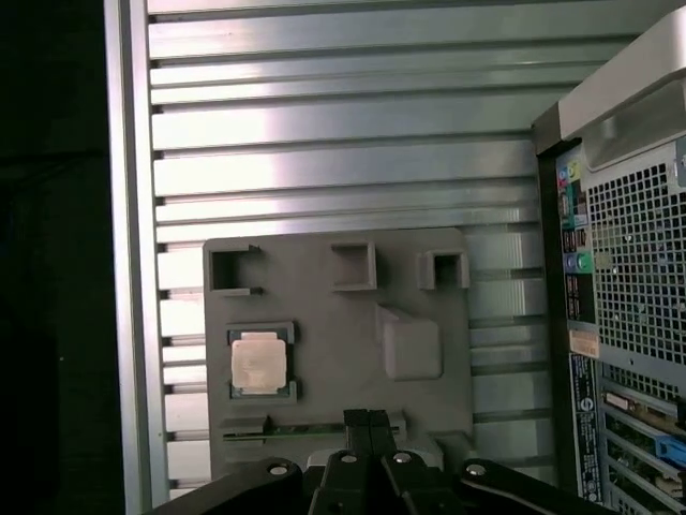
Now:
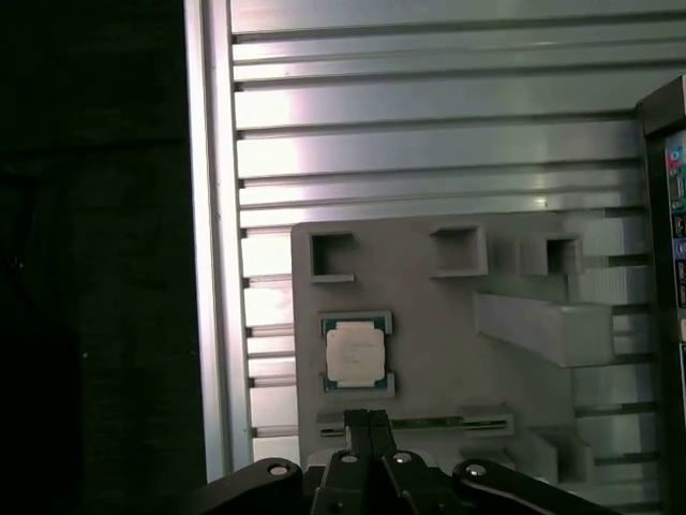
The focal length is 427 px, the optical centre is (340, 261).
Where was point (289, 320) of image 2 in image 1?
[202, 330]
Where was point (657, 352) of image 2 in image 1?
[549, 361]
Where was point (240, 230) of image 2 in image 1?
[157, 245]
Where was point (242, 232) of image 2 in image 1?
[160, 247]
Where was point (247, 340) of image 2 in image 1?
[162, 350]
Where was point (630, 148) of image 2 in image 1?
[528, 166]
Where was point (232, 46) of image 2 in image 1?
[150, 71]
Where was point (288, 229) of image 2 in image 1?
[202, 244]
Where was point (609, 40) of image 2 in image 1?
[509, 64]
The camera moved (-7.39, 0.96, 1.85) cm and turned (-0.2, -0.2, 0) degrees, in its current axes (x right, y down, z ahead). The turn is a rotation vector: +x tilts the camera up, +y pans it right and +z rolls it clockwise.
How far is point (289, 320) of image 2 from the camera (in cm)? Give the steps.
Match in image 1: (202, 330)
Lens distortion: small
With the camera's turn undone = (202, 330) rotated by (0.2, 0.2, 0) degrees = (204, 328)
Parallax in x = 204 - 289 = -85 px
Pixels from centre = 204 - 340 = -136 px
Depth = (focal length * move right - pixels from centre * move ahead) / parallax = (427 * (-7.39) - (-136) * 1.85) / (-85) = (-3155.53 - (-251.6)) / (-85) = -2903.93 / (-85) = 34.2 cm
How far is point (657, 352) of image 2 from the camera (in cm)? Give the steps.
Match in image 1: (549, 361)
Lens distortion: small
With the camera's turn undone = (549, 361) rotated by (0.2, 0.2, 0) degrees = (551, 360)
Parallax in x = 551 - 657 = -106 px
Pixels from centre = 551 - 340 = 211 px
Depth = (focal length * move right - pixels from centre * move ahead) / parallax = (427 * (-7.39) - 211 * 1.85) / (-106) = (-3155.53 - 390.35) / (-106) = -3545.88 / (-106) = 33.5 cm
